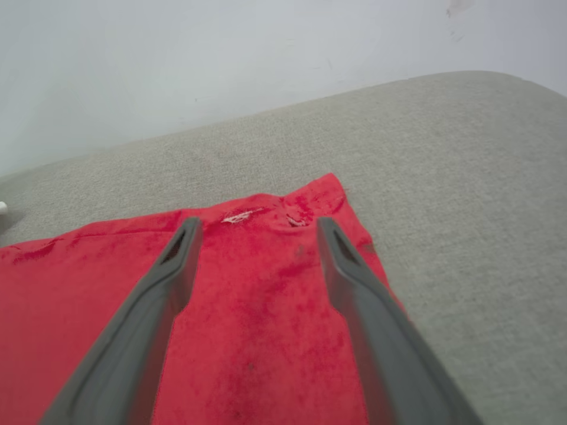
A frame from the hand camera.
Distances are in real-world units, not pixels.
The vector from the point at <504, 346> to the point at <257, 297> has a length of 0.112 m.
Measured in 3D, the distance from the point at <351, 174> to the point at <372, 213> is 0.042 m.
The front-to-back separation from the point at <504, 346> back to the point at <36, 223> is 0.103 m.
